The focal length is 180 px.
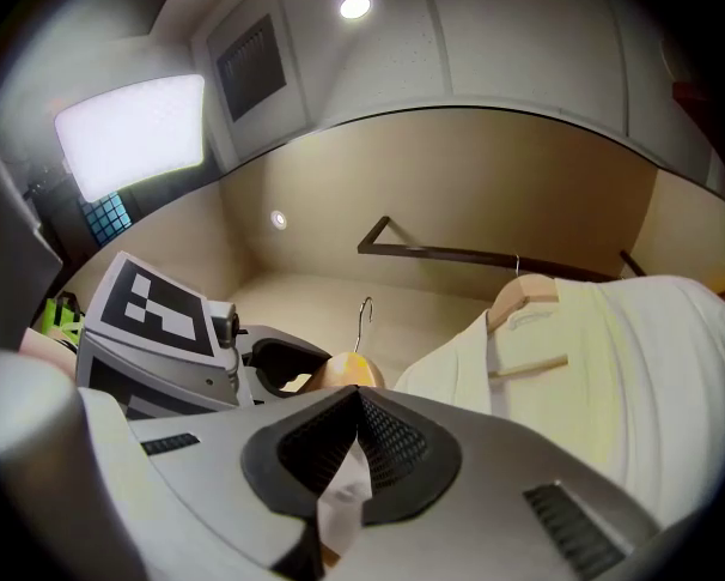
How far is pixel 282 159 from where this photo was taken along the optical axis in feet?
1.759

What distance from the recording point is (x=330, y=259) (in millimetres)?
779

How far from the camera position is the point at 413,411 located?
7.7 cm

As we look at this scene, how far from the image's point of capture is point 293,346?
0.173m

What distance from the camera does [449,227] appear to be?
1.603 feet

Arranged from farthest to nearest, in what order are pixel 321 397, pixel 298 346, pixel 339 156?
pixel 339 156
pixel 298 346
pixel 321 397

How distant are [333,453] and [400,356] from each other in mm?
445

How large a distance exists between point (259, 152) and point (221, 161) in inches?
9.64

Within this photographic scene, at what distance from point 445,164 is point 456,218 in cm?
15.0

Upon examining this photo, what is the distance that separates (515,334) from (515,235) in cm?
35.7

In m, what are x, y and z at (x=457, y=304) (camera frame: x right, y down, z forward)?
(0.335, 0.050, 0.594)

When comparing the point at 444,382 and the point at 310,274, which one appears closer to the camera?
the point at 444,382

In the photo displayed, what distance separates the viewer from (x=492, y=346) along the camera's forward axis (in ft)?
0.792

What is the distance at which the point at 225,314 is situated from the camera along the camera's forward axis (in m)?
0.130

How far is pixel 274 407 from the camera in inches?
3.02

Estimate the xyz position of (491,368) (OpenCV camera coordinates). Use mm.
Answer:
(187, 112, 219)

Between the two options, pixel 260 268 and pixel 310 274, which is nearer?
pixel 310 274

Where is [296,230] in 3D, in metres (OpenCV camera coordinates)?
(-0.290, -0.263, 0.743)

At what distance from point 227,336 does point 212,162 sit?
1156 millimetres

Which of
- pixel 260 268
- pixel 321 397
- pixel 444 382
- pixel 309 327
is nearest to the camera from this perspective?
pixel 321 397

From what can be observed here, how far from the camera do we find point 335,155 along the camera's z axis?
0.472m

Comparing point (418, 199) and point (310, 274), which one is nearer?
point (418, 199)

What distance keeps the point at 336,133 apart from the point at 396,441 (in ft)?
2.097
